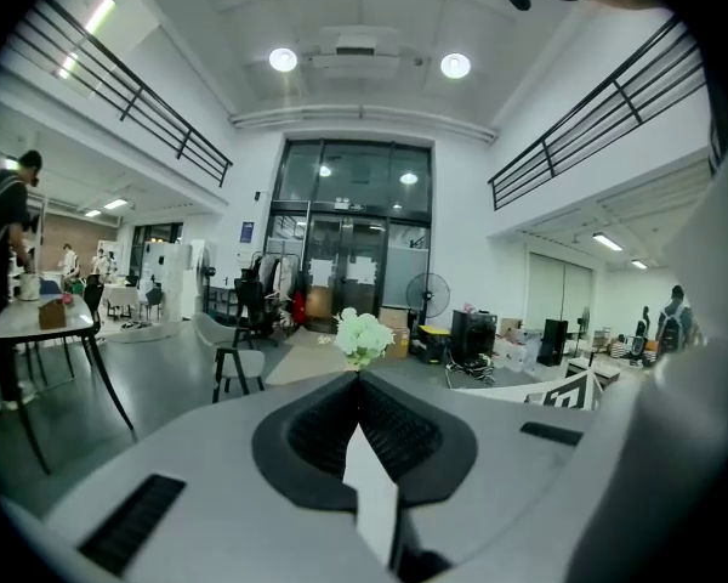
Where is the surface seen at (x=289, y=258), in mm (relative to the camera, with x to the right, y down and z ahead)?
(-1497, -665, 3496)

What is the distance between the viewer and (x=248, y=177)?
3.444m

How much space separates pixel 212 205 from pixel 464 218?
5506 millimetres

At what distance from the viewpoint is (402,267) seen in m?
3.890

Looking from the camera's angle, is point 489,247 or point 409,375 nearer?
point 409,375

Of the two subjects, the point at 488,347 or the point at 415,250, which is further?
the point at 415,250

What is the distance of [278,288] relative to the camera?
307.4cm

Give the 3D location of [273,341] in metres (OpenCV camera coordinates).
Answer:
(-1.522, 0.870, 2.889)

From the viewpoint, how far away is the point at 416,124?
10.904ft

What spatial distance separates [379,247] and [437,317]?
74.87 inches

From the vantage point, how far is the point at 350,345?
44.8 cm

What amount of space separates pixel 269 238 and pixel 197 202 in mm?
1779

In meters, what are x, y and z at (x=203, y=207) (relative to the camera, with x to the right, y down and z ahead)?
(-3.487, -1.804, 2.968)

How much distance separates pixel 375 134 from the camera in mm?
3493

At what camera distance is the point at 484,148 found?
3457mm

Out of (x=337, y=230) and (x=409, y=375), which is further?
(x=337, y=230)

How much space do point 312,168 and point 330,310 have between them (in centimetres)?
342.3

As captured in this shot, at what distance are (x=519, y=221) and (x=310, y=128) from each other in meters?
4.909

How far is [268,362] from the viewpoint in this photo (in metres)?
2.194

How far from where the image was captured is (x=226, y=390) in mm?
1364

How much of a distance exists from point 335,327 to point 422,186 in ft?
12.488
